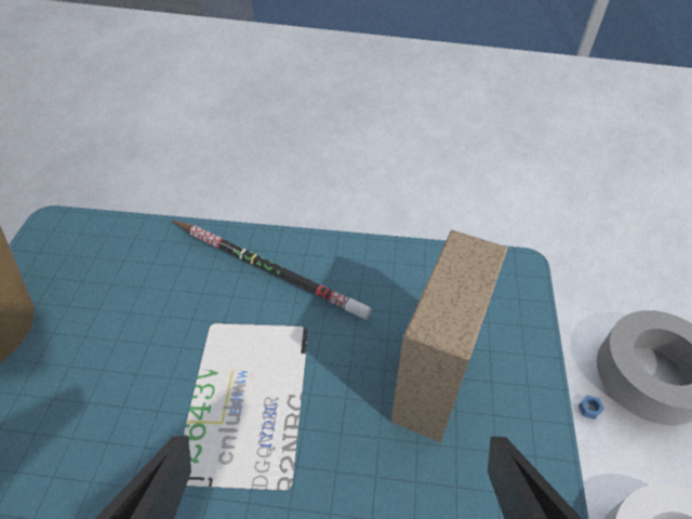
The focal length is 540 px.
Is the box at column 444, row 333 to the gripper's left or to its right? right
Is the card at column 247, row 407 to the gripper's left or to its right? left
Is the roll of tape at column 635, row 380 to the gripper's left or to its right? right
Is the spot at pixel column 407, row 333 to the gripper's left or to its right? right
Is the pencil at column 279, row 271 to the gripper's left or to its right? left
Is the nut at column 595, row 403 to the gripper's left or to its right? right
